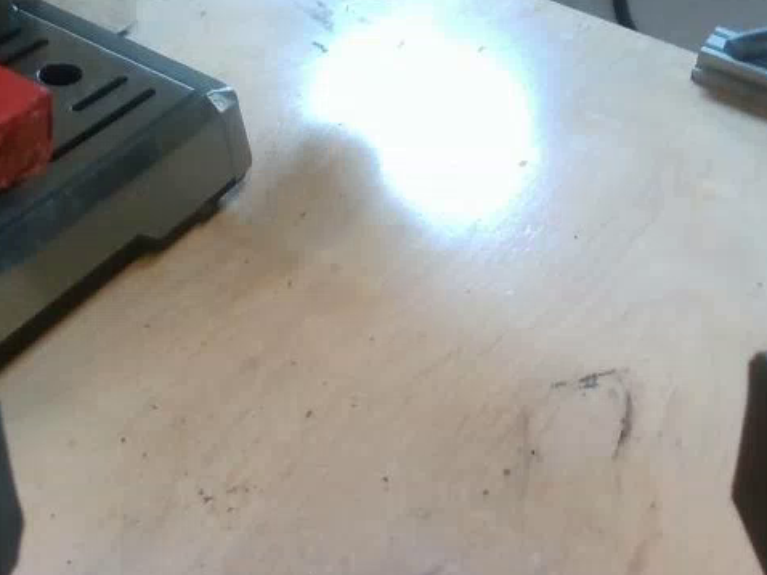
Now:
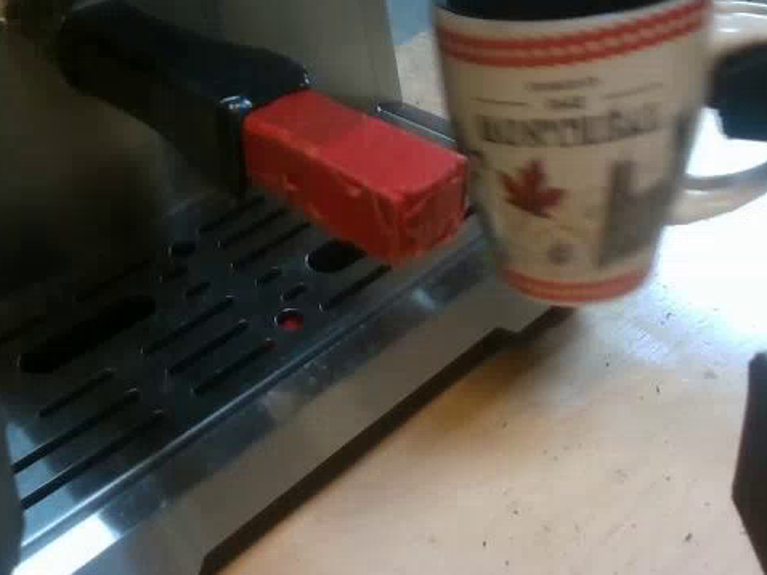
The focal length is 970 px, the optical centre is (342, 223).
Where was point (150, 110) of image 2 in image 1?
out of view
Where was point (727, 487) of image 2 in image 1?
[344, 366]
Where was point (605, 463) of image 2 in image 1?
[240, 354]
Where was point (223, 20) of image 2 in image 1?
out of view
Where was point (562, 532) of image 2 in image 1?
[197, 421]
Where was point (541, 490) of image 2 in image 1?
[180, 384]
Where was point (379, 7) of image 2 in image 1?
out of view
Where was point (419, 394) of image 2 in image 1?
[63, 302]
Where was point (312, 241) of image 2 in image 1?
out of view
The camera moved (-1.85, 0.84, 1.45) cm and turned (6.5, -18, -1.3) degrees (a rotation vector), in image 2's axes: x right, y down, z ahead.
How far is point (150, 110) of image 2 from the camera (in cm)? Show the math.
Same point in image 1: out of view, so can't triangulate
Depth by eye: about 22.3 cm
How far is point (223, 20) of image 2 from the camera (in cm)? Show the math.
Same point in image 1: out of view, so can't triangulate
Depth by eye: about 41.3 cm
